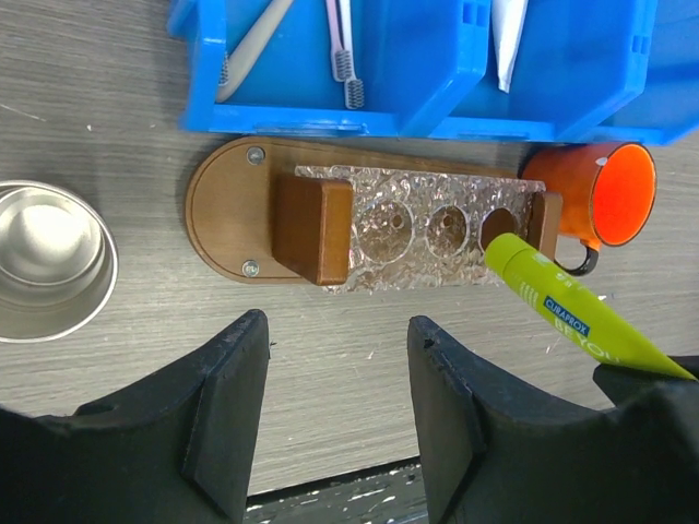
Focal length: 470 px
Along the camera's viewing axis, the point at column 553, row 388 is 55cm out.
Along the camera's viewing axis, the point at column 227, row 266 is 32cm out.
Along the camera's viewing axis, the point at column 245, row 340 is 11cm out.
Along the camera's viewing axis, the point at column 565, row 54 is 38cm out.
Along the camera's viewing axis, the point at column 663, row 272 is 61cm out.
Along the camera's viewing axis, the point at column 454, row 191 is 31cm out.
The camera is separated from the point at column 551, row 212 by 34cm.
